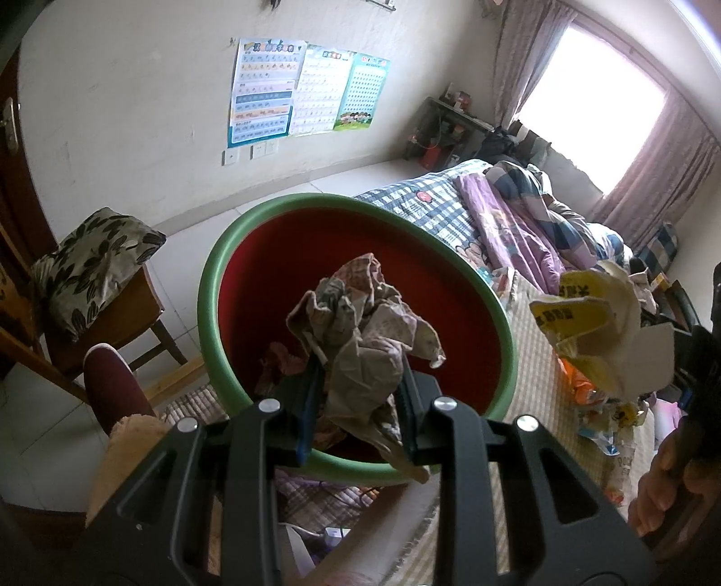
Hey, which is nearer the camera, the spot at column 399, row 64 or the bin at column 253, row 243?
the bin at column 253, row 243

Seen from the camera, which is farther off, the spot at column 534, row 212 or the spot at column 341, row 146?
the spot at column 341, row 146

Which is farther away in this picture, the spot at column 574, row 148 or the spot at column 395, row 57?
the spot at column 574, row 148

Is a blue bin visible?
no

